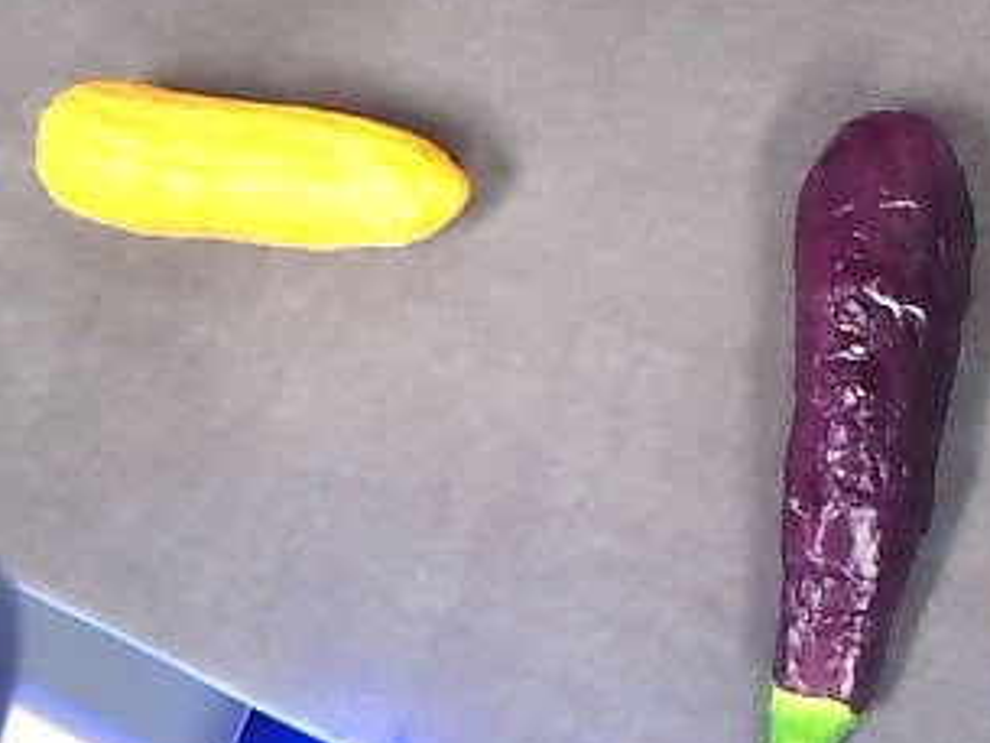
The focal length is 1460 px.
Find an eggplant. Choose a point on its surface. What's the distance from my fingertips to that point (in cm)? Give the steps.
Where the fingertips would meet: at (541, 599), depth ≈ 13.4 cm
Eggplant: at (887, 231), depth ≈ 34.6 cm
Forward = object depth - fingertip depth = 34.6 - 13.4 = 21.2 cm
Right of the fingertips ≈ 8.2 cm
Down from the fingertips ≈ -4.6 cm
Distance = sqrt(forward^2 + right^2 + down^2) = sqrt(21.2^2 + 8.2^2 + (-4.6)^2) = 23.2 cm
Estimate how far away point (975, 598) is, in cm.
36.8
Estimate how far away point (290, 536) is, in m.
0.429
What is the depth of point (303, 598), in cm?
42.5
